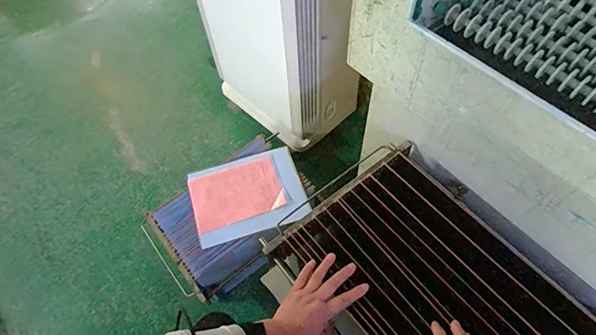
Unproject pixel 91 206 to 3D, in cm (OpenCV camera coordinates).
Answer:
(-98.3, 18.6, 176.6)

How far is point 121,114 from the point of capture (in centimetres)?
216.7

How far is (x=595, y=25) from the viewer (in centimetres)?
69.4

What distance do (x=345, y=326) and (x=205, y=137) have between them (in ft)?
4.91

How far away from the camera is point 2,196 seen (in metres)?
1.82

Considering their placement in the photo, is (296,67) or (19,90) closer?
(296,67)

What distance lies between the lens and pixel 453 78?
68.9 centimetres

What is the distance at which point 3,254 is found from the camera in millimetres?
1637

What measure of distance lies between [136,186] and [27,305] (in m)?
0.64

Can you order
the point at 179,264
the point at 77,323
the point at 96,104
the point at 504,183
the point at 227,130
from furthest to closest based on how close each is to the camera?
the point at 96,104, the point at 227,130, the point at 77,323, the point at 179,264, the point at 504,183

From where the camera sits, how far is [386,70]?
0.84 meters

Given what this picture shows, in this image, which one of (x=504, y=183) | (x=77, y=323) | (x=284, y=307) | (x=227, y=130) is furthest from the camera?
(x=227, y=130)

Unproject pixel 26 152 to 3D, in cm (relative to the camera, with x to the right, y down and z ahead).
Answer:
(-146.9, -8.3, 200.4)

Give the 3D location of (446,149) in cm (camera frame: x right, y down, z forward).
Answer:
(33.7, -4.0, 83.9)

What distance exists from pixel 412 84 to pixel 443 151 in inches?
6.98

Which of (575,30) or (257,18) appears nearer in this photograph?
(575,30)

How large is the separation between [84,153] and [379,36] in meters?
1.78

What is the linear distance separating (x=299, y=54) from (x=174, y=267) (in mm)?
885

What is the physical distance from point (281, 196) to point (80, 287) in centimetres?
94.8

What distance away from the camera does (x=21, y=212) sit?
1764mm

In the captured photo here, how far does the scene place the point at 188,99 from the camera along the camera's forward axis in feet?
7.27

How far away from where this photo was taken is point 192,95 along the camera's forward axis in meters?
2.24

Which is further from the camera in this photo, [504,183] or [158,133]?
[158,133]
